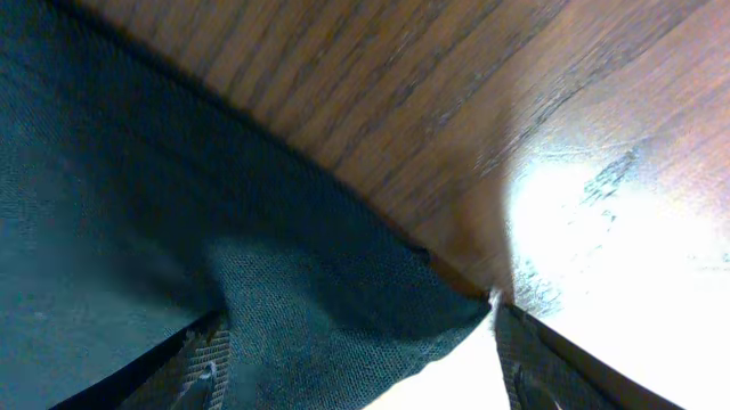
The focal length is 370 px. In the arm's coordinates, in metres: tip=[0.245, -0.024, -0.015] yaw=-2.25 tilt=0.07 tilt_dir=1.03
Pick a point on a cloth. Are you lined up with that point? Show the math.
Cloth: pixel (341, 308)
Where the gripper would land: (361, 334)
Offset right in the image: about -0.005 m
Offset up in the image: about 0.008 m
Image right, in the arm's axes = (cos(yaw), sin(yaw)) = (cos(-2.25), sin(-2.25)) = (-0.628, -0.778)
Image up, in the arm's axes = (-sin(yaw), cos(yaw)) = (0.778, -0.628)
Move = offset right * image right + offset up * image up = -0.005 * (-0.628, -0.778) + 0.008 * (0.778, -0.628) = (0.009, -0.001) m
New position = tip + move = (0.245, -0.024) + (0.009, -0.001) = (0.254, -0.025) m
Distance to move = sqrt(0.009^2 + (-0.001)^2) = 0.009 m
Lined up (within 0.02 m)? 0.009 < 0.02, so yes
